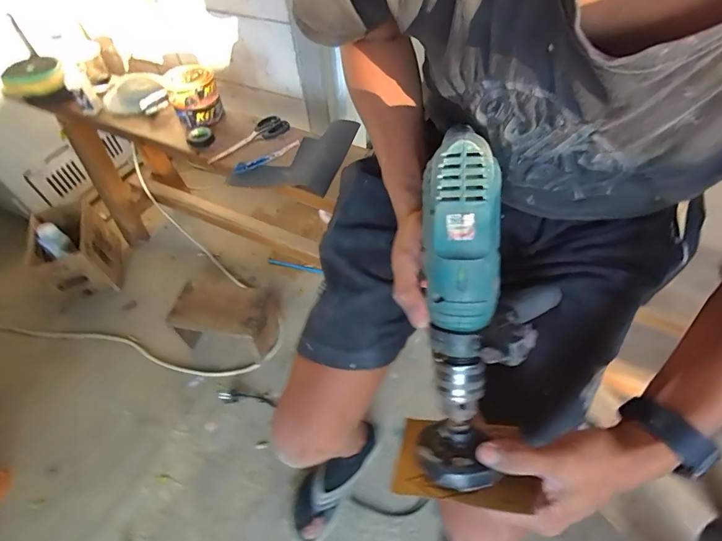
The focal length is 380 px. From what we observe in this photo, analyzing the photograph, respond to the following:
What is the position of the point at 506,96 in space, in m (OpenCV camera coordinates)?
(0.108, -0.129, 0.284)

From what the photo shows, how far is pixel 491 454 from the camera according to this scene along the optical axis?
11.95 inches

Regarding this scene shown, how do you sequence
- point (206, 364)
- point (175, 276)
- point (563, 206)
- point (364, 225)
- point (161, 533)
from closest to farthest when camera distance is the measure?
point (563, 206) → point (364, 225) → point (161, 533) → point (206, 364) → point (175, 276)

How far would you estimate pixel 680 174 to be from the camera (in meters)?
0.255

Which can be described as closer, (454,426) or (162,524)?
(454,426)

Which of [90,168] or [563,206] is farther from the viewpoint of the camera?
[90,168]

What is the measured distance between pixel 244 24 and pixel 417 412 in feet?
3.637

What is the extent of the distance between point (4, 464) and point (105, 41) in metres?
1.251

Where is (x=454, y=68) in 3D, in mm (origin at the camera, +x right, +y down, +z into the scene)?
(72, -156, 294)

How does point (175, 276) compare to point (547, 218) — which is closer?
point (547, 218)

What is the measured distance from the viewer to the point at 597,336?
0.427 meters

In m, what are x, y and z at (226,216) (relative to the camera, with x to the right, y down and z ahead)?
(-0.381, -0.154, 1.087)

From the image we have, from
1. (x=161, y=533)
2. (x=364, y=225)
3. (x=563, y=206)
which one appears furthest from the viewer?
(x=161, y=533)

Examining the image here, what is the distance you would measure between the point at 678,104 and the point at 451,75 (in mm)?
153

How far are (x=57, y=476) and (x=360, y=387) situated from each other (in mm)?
880

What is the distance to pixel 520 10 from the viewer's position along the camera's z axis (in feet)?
0.739

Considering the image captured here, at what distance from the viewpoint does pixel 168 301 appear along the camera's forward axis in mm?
1242

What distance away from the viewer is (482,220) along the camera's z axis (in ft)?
0.955

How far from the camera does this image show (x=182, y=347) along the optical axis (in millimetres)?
1106

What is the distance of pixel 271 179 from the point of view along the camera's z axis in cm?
77.9

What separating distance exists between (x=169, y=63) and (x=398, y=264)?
1.269 metres

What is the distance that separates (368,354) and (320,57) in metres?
0.869

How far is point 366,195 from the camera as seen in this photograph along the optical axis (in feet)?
1.622
